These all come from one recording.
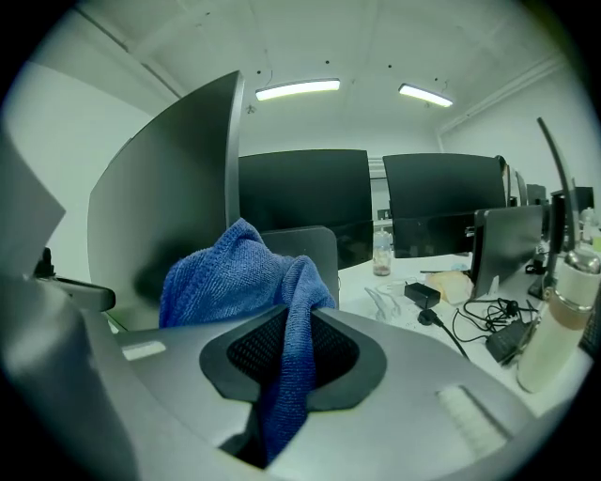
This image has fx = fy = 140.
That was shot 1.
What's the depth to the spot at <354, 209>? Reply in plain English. Roughly 0.42 metres from the viewpoint.
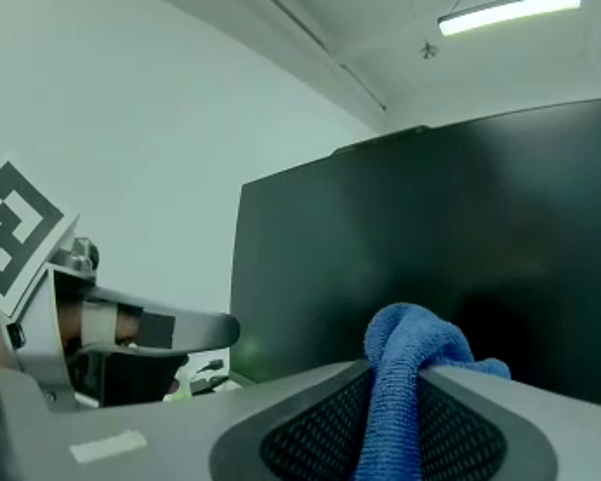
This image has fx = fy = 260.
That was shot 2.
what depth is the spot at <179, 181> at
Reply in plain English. It's 1.38 metres away.
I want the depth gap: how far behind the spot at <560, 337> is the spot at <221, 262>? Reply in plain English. About 1.37 metres further away.
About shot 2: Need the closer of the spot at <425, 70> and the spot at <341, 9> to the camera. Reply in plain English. Going with the spot at <341, 9>.
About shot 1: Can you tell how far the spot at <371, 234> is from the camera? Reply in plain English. 0.44 metres from the camera.
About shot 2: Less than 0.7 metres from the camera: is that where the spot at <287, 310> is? Yes
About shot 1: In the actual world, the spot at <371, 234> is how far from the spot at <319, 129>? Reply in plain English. Approximately 3.23 metres.
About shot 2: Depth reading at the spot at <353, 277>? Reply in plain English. It's roughly 0.27 metres from the lens.
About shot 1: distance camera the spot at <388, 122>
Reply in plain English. It's 2.43 metres away.
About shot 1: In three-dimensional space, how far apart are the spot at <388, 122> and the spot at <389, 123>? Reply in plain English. About 0.03 metres apart.
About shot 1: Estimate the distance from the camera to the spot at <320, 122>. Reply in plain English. Around 2.63 metres.
